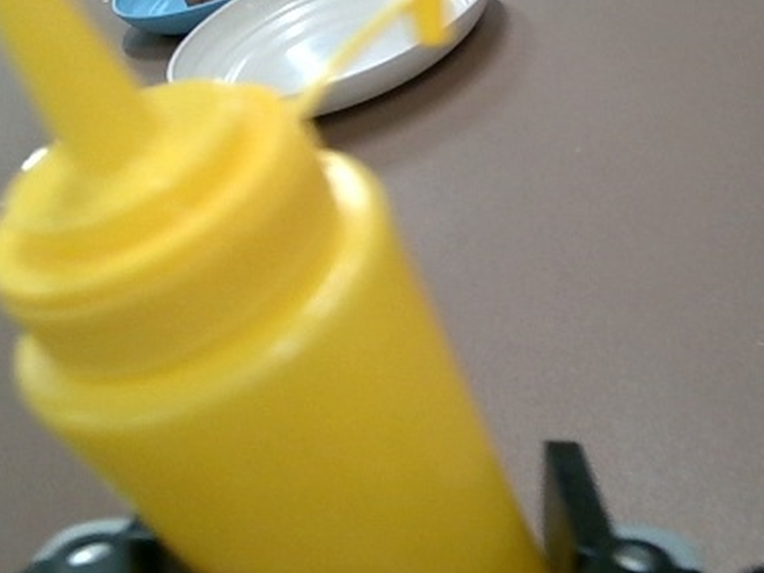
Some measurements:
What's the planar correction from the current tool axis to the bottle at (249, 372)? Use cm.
0.9 cm to the left and 5.2 cm up.
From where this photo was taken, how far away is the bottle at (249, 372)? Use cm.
7.7 cm.
